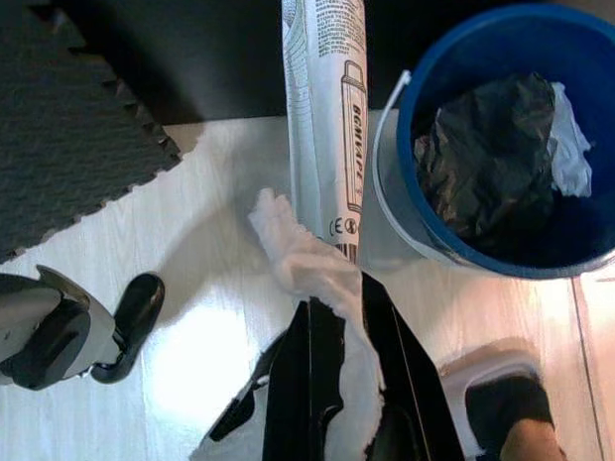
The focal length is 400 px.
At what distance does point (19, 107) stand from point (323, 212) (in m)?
0.457

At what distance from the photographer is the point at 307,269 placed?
3.03 inches

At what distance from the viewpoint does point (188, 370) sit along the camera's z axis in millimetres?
663

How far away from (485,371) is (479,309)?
0.100m

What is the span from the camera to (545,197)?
521 mm

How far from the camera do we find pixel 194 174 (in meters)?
0.692

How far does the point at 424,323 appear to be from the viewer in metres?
0.665

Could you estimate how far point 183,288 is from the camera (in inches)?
26.69

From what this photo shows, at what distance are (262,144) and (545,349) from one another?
0.585m

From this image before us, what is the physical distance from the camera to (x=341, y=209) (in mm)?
107

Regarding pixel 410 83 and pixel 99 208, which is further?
pixel 99 208

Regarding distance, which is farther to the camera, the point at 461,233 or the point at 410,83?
the point at 461,233

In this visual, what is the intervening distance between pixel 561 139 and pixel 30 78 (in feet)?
2.004

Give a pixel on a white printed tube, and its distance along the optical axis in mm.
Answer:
(325,114), 121 mm

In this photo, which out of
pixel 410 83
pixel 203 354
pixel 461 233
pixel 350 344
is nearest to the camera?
pixel 350 344

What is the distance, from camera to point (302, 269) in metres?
0.077

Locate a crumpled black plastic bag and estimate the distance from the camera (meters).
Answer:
(486,159), 0.529 meters

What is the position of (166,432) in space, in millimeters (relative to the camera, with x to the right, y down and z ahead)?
(-231, 330, 654)

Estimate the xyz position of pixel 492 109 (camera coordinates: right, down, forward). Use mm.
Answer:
(240, -157, 517)
